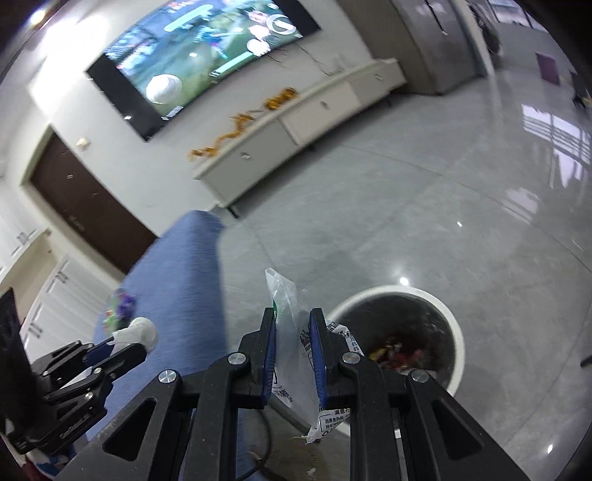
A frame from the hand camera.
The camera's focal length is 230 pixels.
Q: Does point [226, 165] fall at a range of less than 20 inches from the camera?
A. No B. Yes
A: A
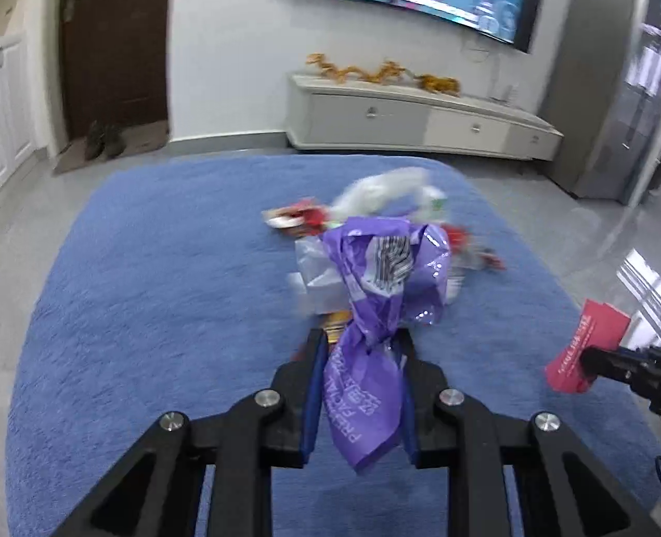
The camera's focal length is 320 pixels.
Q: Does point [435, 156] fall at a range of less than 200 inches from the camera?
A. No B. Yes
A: B
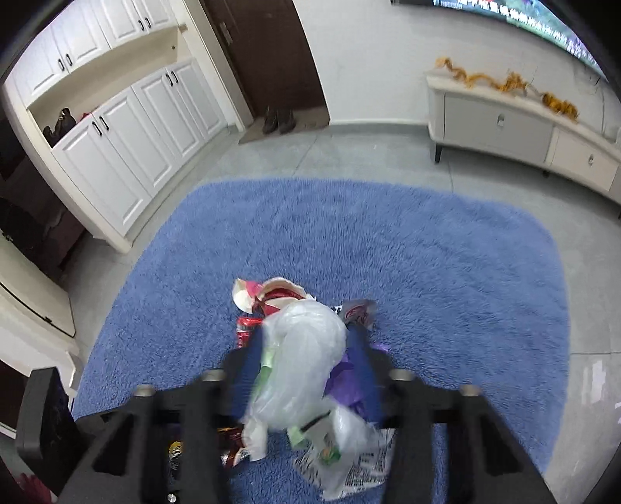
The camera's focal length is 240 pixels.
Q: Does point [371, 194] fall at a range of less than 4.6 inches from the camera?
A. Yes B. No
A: B
